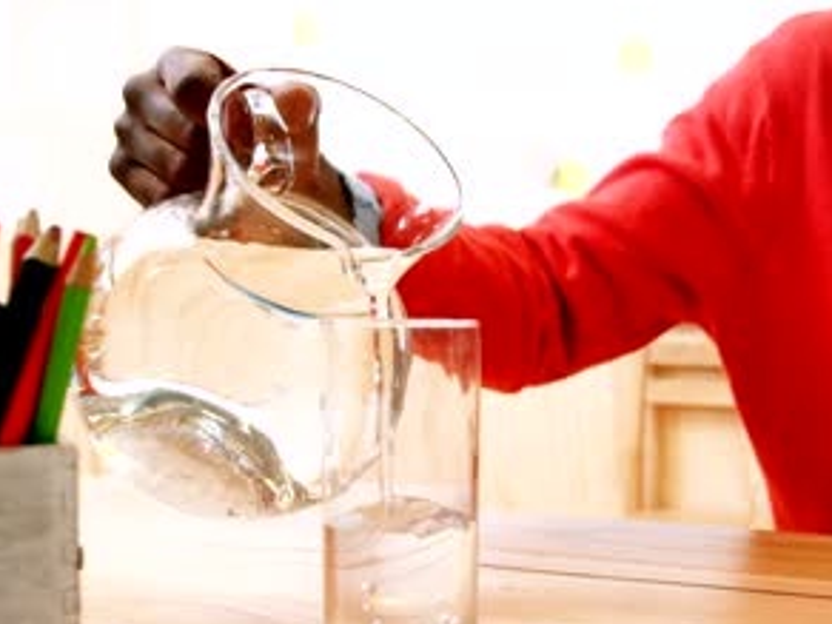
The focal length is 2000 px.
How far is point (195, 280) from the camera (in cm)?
86.0
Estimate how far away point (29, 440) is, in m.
0.67
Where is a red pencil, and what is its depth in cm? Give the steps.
Position in the image: (38, 351)
Edges: (7, 445), (78, 232)
Size in the image = sqrt((78 - 7)**2 + (445 - 232)**2) = 225 px
True size ~ 7.5 cm
Depth = focal length * true size / size in the image = 2000 * 7.5 / 225 = 66.7 cm
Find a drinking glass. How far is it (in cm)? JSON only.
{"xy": [403, 525], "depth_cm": 80.1}
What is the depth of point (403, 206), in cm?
95.1
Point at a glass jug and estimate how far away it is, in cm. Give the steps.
Position in the image: (260, 297)
Edges: (163, 497), (363, 92)
Size in the image = sqrt((363 - 163)**2 + (497 - 92)**2) = 452 px
True size ~ 19.5 cm
Depth = focal length * true size / size in the image = 2000 * 19.5 / 452 = 86.3 cm
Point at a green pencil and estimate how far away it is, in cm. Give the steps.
Position in the image: (64, 346)
Edges: (41, 443), (92, 237)
Size in the image = sqrt((92 - 41)**2 + (443 - 237)**2) = 212 px
True size ~ 7.0 cm
Depth = focal length * true size / size in the image = 2000 * 7.0 / 212 = 66.0 cm
